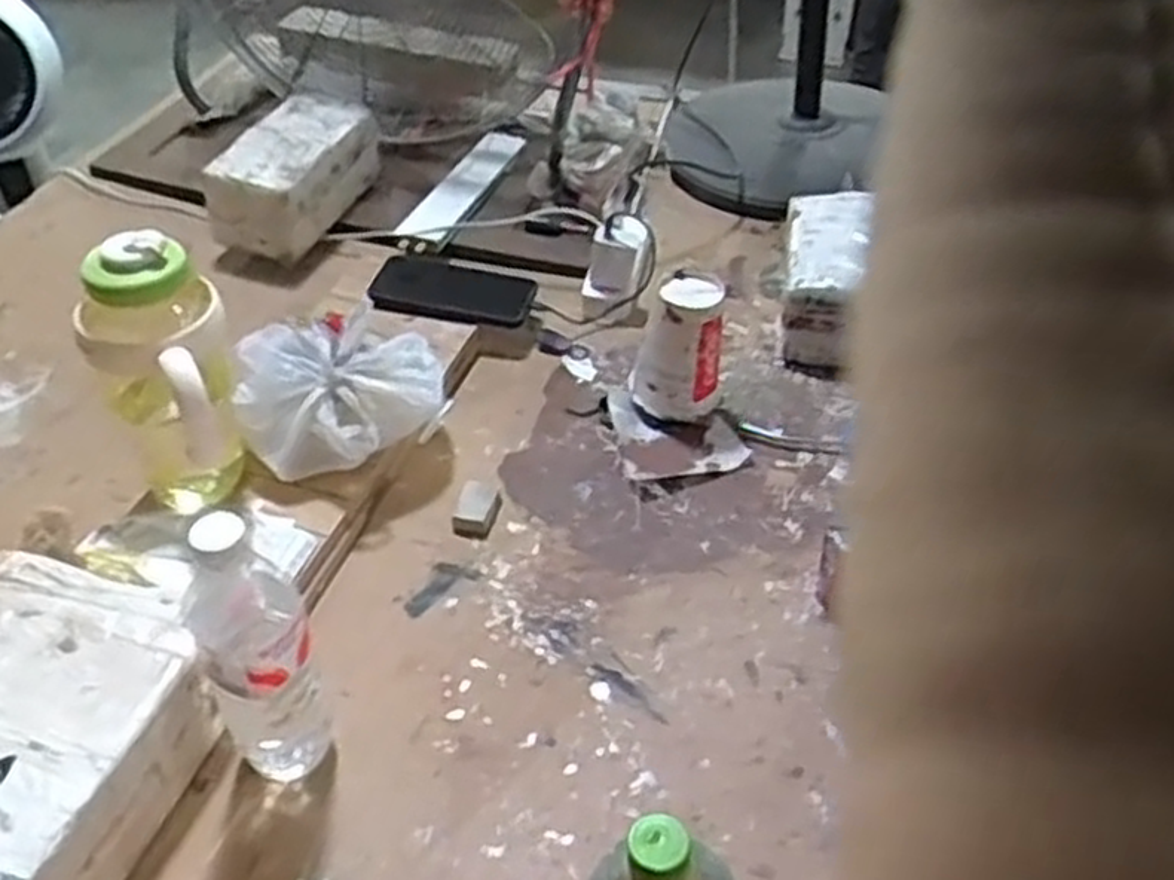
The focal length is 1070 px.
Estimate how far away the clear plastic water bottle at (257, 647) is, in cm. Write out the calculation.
Edge pixels: (204, 511), (309, 773)
Actual size ~ 18.5 cm
Size in pixels = sqrt((309 - 204)**2 + (773 - 511)**2) = 282 px
Distance from the camera = focal length * actual size / size in pixels = 1070 * 18.5 / 282 = 70.2 cm
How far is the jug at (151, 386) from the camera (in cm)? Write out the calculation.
Edge pixels: (102, 240), (232, 492)
Actual size ~ 22.1 cm
Size in pixels = sqrt((232 - 102)**2 + (492 - 240)**2) = 284 px
Distance from the camera = focal length * actual size / size in pixels = 1070 * 22.1 / 284 = 83.3 cm
